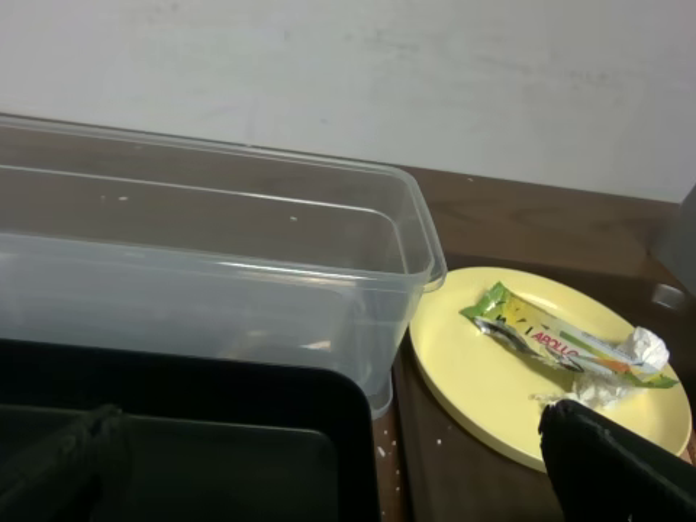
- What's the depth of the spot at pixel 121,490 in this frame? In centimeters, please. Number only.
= 9.0
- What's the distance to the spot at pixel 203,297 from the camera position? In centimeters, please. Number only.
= 22.7
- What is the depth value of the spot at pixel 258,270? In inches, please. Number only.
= 8.5
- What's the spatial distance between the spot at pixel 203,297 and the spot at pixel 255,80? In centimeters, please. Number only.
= 38.9
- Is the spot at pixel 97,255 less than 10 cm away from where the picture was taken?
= No
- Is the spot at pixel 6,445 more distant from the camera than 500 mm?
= No
